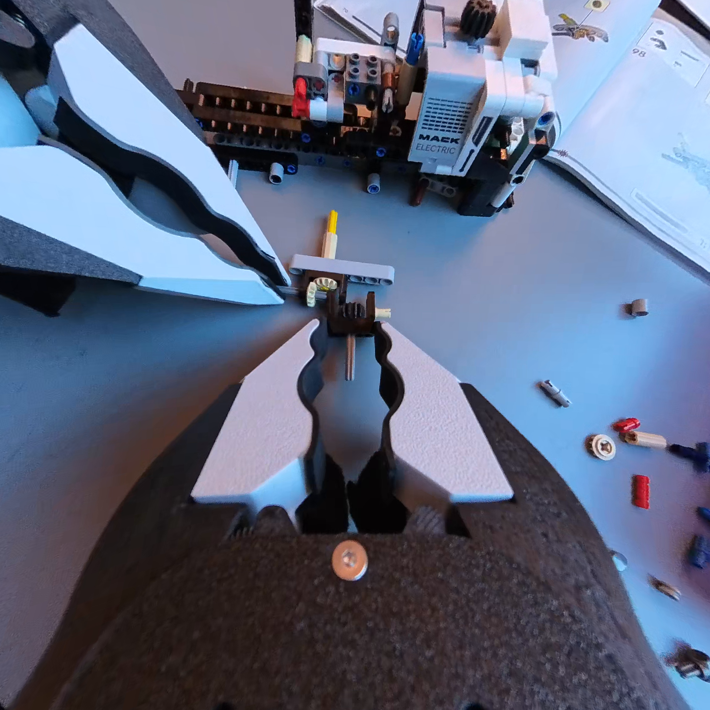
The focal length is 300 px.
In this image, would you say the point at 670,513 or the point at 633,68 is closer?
the point at 670,513

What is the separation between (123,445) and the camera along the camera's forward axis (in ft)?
0.442

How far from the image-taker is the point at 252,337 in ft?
0.499

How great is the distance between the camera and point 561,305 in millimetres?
174

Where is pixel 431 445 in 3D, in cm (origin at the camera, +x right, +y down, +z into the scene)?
(1.9, 2.3, 7.4)

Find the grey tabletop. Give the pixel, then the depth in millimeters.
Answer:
[499,288], 173 millimeters

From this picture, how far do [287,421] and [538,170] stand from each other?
227 mm

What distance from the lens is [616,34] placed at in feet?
0.653

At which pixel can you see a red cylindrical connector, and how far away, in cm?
(640,492), 15.0 cm

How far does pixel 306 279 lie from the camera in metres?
0.155

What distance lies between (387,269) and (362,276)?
0.045 feet

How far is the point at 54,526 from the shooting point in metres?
0.125

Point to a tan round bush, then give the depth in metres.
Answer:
(601, 447), 0.155 metres

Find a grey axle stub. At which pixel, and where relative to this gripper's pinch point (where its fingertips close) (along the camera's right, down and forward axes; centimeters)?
[348, 361], offset (-0.2, 1.8, -0.5)

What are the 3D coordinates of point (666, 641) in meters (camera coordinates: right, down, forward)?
(0.145, 0.133, 0.138)

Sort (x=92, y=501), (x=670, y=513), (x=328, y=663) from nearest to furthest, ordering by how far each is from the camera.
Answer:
(x=328, y=663)
(x=92, y=501)
(x=670, y=513)

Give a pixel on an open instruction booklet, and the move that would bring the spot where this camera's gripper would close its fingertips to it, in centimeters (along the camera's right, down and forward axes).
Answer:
[634,154], offset (18.8, -12.0, 4.8)

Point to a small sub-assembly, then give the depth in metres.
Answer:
[338, 284], 0.160 metres

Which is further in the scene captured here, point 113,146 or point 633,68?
point 633,68

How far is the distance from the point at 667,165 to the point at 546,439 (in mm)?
211

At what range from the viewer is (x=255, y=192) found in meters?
0.171

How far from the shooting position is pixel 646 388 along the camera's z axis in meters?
0.167

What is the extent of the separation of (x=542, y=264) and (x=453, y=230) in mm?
58
